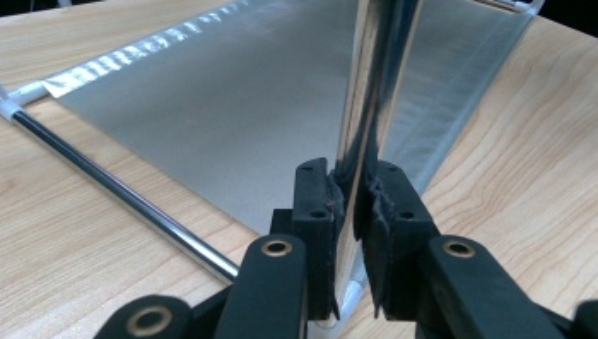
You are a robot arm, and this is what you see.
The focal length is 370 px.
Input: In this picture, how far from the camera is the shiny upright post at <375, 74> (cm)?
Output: About 7.3 centimetres.
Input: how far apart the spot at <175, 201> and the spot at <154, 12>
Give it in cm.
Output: Somewhere around 25.7 centimetres.
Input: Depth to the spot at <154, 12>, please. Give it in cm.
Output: 37.8 centimetres, roughly.
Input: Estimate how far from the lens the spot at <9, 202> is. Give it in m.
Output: 0.201 metres, roughly.
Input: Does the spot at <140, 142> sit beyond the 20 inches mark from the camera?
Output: no
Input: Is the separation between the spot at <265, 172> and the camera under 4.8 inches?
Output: no
